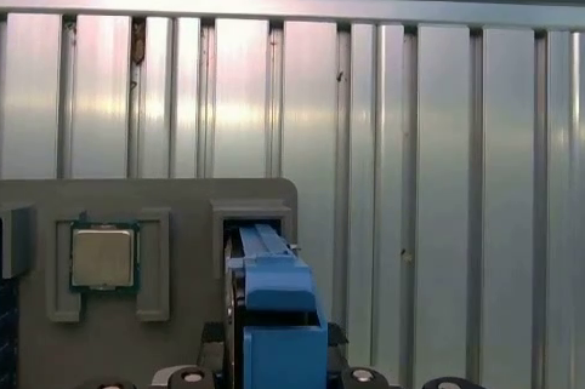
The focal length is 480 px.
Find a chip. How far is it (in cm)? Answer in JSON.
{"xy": [102, 257], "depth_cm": 25.3}
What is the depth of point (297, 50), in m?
0.282
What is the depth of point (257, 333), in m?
0.120
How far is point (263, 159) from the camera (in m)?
0.277
